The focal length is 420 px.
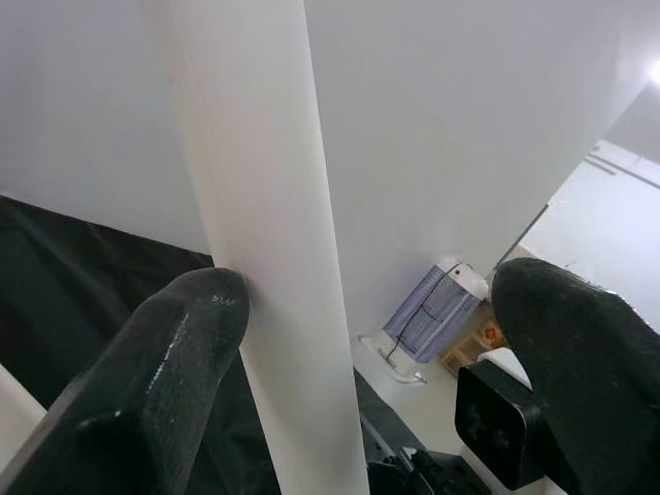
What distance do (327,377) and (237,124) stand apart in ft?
0.21

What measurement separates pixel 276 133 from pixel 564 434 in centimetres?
7.9

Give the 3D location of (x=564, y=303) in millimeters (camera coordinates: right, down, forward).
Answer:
(42, 11, 76)

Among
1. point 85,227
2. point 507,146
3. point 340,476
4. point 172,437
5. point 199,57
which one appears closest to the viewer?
point 172,437

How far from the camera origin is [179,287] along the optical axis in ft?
0.26

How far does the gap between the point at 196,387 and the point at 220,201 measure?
0.04 m

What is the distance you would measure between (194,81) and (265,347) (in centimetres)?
6.1

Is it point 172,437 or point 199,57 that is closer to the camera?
point 172,437

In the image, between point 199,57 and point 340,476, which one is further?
point 340,476

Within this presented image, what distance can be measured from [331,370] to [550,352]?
0.164 ft

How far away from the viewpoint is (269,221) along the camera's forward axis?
91mm

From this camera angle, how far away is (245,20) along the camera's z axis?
79 mm

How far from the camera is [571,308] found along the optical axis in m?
0.07

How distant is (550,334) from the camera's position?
0.259 feet

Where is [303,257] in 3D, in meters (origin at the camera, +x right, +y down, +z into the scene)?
(-0.007, 0.003, 0.096)

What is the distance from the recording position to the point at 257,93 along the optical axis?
0.08m

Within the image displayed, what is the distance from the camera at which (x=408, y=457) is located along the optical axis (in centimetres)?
19.4

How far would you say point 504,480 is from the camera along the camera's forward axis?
0.17m

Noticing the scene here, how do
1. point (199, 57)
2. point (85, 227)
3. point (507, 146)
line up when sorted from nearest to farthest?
point (199, 57) < point (85, 227) < point (507, 146)

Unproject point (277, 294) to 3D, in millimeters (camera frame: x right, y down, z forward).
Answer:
(-13, 11, 97)

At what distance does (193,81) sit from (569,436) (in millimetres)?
97

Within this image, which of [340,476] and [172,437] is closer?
[172,437]

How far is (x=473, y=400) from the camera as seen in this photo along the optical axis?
0.576 ft
